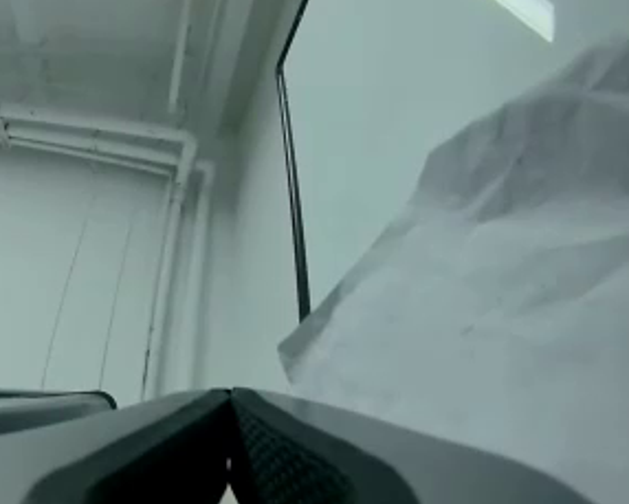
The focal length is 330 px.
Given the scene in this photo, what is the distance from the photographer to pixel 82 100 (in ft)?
6.761

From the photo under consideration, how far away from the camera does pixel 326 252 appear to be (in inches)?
10.41

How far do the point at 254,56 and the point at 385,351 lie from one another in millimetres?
2475

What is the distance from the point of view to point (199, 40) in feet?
6.448

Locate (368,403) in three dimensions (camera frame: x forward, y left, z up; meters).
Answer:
(0.174, -0.030, -0.080)

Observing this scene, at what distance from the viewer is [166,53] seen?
2.027 meters

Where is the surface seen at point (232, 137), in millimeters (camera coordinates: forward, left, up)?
(2611, 664, 961)

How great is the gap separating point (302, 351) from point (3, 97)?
3.353 m

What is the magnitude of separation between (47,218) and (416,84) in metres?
2.253

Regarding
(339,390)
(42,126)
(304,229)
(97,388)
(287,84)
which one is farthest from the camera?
(42,126)

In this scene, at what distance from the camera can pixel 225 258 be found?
2059mm

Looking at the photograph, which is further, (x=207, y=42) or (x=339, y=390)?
(x=207, y=42)

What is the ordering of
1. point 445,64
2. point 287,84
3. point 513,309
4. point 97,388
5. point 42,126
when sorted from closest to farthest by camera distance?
point 513,309, point 445,64, point 287,84, point 97,388, point 42,126

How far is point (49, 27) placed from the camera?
1571 millimetres

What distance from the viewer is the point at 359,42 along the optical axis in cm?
24.0

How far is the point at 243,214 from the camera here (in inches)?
79.79

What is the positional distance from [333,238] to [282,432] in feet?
0.608

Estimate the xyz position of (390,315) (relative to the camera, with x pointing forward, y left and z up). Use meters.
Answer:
(0.160, -0.036, -0.030)

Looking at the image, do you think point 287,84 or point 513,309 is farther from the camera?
point 287,84

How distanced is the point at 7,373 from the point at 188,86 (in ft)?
7.351

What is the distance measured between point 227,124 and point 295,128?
251.3 centimetres

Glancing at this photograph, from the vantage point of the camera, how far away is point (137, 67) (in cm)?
206.1

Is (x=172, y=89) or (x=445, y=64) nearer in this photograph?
(x=445, y=64)
